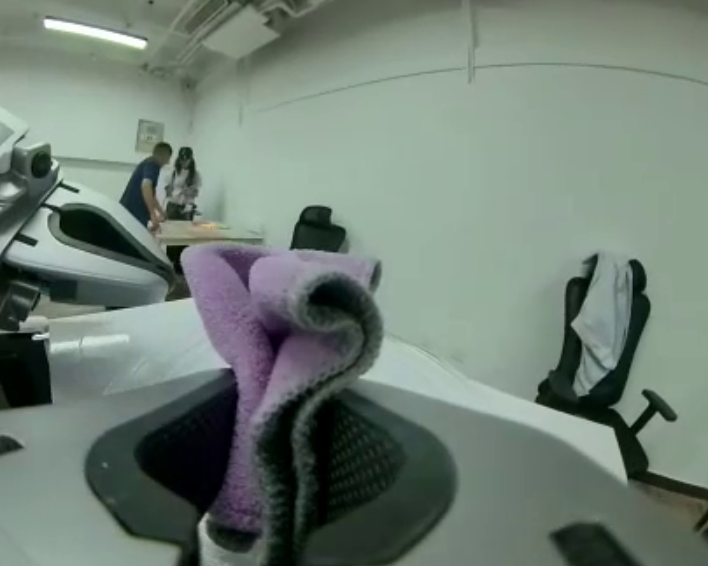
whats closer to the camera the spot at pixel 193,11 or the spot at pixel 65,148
spot at pixel 193,11

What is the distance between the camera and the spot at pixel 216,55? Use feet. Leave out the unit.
8.7

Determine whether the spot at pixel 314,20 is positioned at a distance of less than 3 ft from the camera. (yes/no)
no

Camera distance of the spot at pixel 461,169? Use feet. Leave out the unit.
5.2

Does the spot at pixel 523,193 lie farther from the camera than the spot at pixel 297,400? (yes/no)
yes

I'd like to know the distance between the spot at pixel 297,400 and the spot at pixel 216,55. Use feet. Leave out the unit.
15.1

